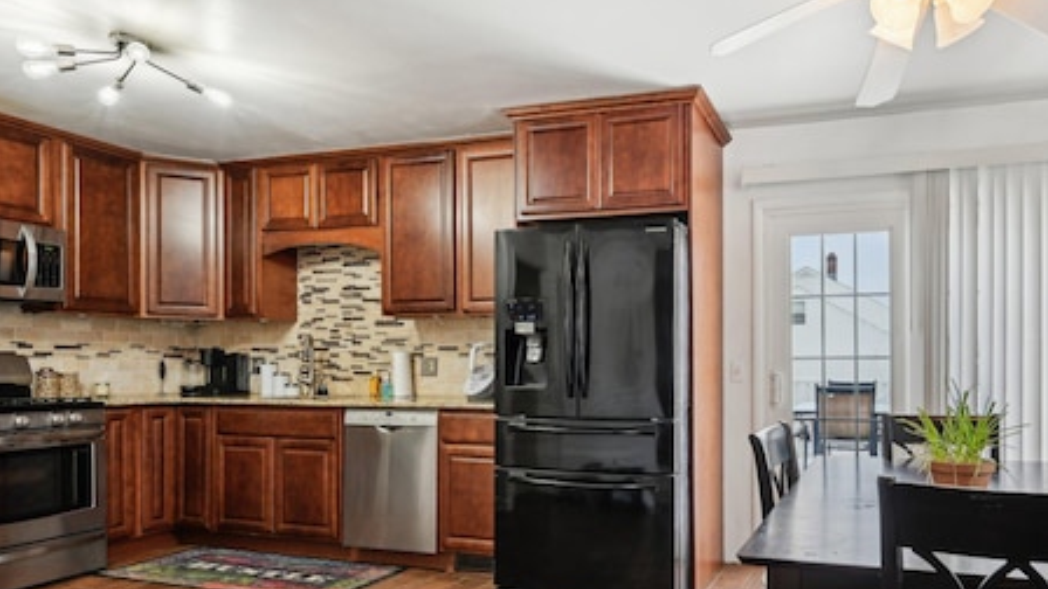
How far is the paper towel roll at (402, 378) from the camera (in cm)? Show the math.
Endpoints: (400, 348), (403, 402)
Real size ≈ 32.3 cm
Size in the image = √((403 - 400)² + (402 - 348)²) = 54 px
Focal length ≈ 800 px
Depth = focal length × real size / size in the image = 800 × 32.3 / 54 = 478.5 cm
